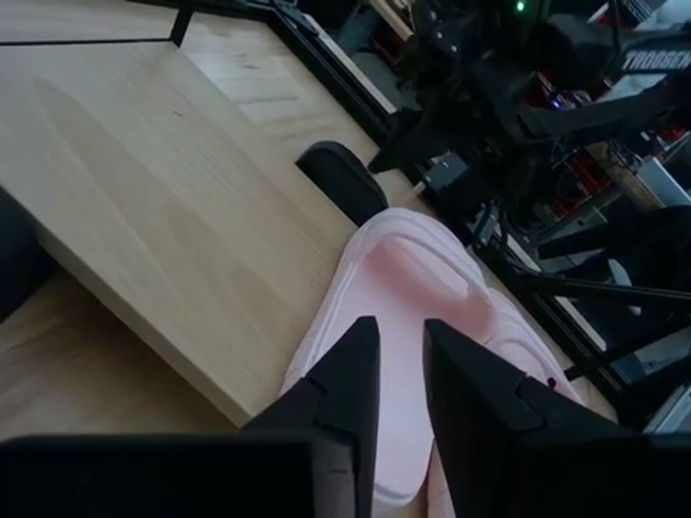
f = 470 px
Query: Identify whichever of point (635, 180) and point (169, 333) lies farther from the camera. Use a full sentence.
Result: Checking point (635, 180) against point (169, 333), the farther from the camera turns out to be point (635, 180).
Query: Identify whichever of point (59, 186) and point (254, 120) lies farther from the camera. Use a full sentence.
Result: Checking point (59, 186) against point (254, 120), the farther from the camera turns out to be point (254, 120).
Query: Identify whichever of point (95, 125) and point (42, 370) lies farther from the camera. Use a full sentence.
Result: Checking point (95, 125) against point (42, 370), the farther from the camera turns out to be point (95, 125).
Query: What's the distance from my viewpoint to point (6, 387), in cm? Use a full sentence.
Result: Point (6, 387) appears at a camera distance of 19.9 cm.
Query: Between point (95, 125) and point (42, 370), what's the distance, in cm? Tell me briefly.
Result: Straight-line distance, point (95, 125) to point (42, 370): 12.7 cm.
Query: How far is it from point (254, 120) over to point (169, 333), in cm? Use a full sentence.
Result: The 3D distance between point (254, 120) and point (169, 333) comes to 32.3 cm.
